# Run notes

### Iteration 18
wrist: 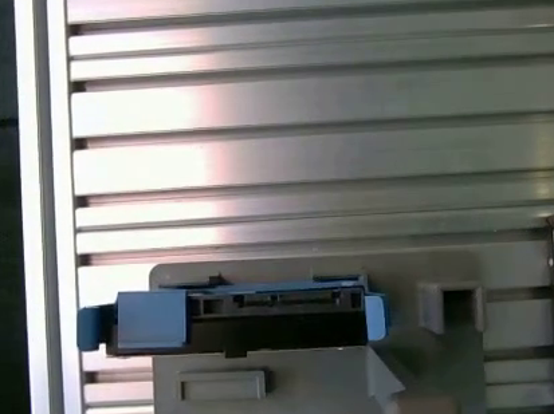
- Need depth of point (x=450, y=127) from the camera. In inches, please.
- 14.1 inches.
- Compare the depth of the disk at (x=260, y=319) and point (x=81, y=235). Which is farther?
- Point (x=81, y=235).

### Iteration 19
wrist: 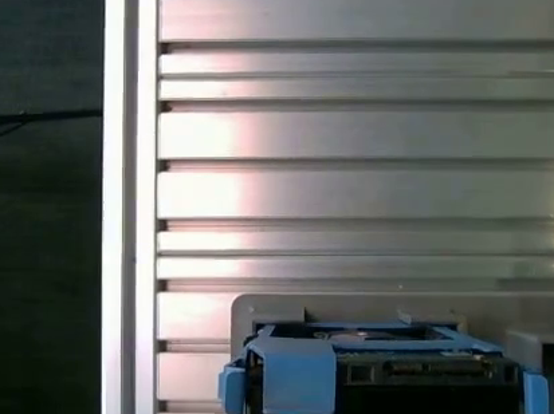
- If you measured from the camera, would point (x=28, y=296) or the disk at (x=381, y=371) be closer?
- The disk at (x=381, y=371).
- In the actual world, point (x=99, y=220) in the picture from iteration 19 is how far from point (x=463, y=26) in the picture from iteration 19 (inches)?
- 39.7 inches.
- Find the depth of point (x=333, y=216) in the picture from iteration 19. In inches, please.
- 13.8 inches.
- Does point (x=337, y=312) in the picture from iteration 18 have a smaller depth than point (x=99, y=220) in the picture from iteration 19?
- Yep.
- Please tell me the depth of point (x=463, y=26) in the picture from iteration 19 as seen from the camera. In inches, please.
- 14.0 inches.
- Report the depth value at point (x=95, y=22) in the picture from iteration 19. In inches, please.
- 49.7 inches.
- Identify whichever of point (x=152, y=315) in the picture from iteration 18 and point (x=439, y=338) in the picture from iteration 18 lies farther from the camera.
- Point (x=439, y=338) in the picture from iteration 18.
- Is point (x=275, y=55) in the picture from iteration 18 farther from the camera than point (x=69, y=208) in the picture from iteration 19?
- Nope.
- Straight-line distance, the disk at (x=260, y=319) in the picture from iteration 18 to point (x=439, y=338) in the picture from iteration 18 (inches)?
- 7.2 inches.
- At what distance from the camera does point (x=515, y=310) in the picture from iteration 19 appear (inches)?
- 13.1 inches.
